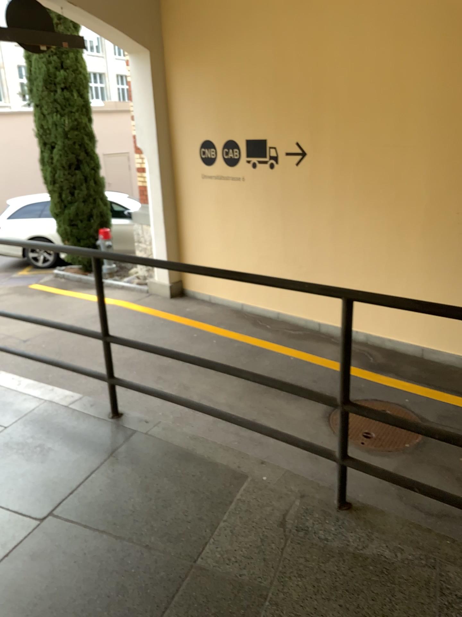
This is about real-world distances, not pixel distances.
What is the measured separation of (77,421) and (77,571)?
104cm

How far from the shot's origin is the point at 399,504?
10.5ft

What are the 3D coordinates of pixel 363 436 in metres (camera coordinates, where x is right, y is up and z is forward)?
(1.04, -1.04, 4.01)

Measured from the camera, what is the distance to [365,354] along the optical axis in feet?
16.1

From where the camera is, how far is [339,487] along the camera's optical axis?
2078 mm

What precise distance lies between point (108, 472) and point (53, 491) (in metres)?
0.25

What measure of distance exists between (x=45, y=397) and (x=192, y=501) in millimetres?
1329

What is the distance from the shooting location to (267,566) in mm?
1851

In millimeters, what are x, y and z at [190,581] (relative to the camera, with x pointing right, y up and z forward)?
(-139, -972, 1801)

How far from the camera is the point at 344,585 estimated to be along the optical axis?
69.4 inches

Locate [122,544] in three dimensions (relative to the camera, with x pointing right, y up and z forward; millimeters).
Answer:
(-408, -923, 1966)

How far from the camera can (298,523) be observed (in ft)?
6.70

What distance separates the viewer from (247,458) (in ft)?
8.13

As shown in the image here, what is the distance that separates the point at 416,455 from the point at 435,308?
252 centimetres

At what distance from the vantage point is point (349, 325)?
6.01ft

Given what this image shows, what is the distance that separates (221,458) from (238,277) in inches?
34.8

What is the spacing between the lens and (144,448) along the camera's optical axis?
2543 mm
